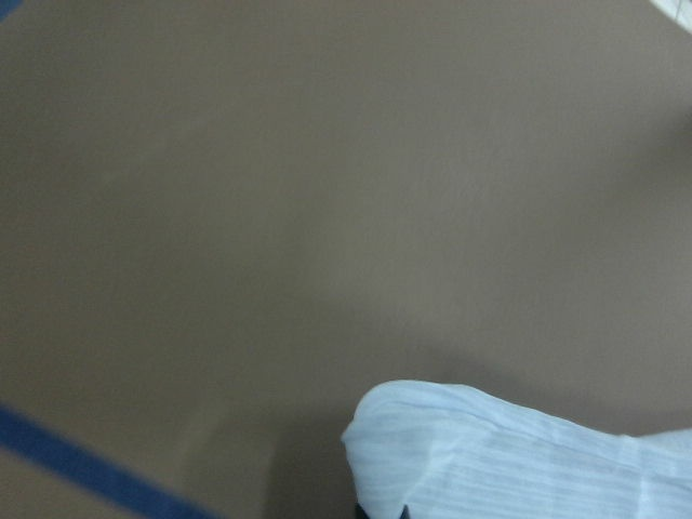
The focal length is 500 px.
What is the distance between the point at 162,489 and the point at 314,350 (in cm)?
7.3

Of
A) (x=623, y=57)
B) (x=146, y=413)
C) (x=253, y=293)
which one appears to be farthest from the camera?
(x=623, y=57)

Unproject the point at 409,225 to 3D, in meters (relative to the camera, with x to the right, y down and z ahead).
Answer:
(0.030, -0.018, 0.241)

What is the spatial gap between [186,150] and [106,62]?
47 millimetres

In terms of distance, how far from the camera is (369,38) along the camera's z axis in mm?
262

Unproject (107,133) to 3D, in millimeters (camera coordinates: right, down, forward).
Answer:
(-92, -50, 194)

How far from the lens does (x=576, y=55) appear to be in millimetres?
333

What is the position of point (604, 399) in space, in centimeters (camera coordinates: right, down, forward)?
(13.5, 7.2, 26.3)

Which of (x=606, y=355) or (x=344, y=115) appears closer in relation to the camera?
(x=344, y=115)

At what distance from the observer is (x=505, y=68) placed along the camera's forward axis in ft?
0.985

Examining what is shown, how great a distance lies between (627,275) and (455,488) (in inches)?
6.73

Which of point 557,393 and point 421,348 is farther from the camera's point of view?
point 557,393

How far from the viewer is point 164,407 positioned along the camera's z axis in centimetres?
17.7

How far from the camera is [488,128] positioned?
28.1 cm

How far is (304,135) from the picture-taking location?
230 mm

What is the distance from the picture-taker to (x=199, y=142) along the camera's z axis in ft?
0.683

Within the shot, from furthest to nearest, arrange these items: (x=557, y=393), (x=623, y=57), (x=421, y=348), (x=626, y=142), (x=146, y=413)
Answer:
(x=623, y=57), (x=626, y=142), (x=557, y=393), (x=421, y=348), (x=146, y=413)

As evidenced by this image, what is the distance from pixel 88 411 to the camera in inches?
6.57

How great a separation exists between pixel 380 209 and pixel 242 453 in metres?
0.121

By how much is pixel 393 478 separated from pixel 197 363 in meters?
0.089

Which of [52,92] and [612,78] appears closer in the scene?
[52,92]

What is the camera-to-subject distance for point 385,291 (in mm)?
226

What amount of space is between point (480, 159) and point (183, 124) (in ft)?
0.506
